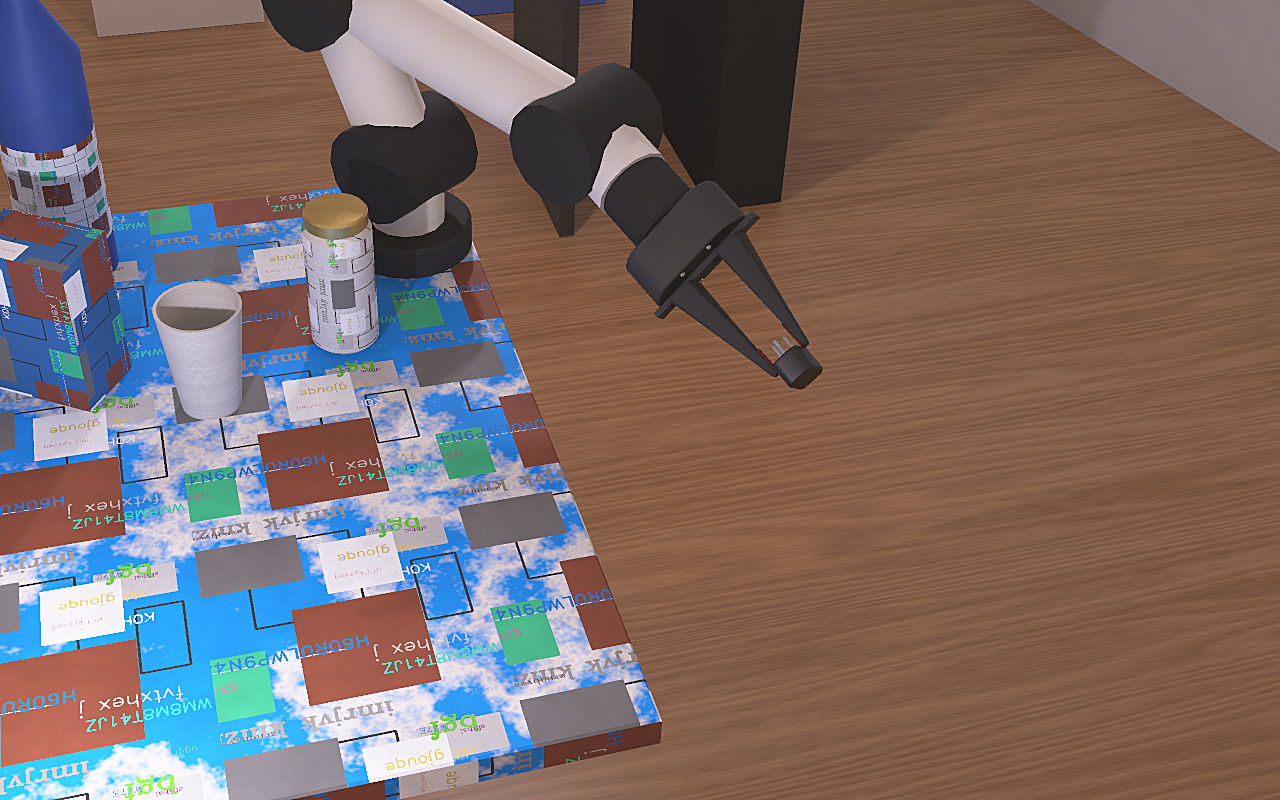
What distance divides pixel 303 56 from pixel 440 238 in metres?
2.460

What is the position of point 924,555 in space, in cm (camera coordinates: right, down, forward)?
(47.1, 25.7, 274.2)

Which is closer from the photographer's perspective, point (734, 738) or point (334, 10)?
point (334, 10)

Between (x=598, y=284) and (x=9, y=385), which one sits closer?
(x=9, y=385)

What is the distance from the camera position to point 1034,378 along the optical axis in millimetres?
3122

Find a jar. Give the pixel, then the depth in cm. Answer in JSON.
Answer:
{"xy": [340, 273], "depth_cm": 149.9}

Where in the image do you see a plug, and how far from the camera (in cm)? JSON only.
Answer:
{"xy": [796, 365], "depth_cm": 142.4}

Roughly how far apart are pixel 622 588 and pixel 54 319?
53.90 inches

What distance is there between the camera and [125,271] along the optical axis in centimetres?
165.1

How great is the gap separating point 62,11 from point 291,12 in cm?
280.6

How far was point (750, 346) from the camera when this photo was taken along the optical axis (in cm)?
145.8

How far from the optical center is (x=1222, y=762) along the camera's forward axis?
243.7cm

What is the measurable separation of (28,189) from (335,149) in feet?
0.942

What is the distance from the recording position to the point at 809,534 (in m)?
2.768

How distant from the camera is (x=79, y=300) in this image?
4.670ft

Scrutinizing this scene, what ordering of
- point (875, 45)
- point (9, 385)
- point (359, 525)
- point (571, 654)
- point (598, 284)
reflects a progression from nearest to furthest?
point (571, 654)
point (359, 525)
point (9, 385)
point (598, 284)
point (875, 45)

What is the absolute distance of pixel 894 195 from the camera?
11.796ft

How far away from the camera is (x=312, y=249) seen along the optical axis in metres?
1.489

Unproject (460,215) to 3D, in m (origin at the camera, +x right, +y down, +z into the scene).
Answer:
(-0.183, -0.188, 1.693)
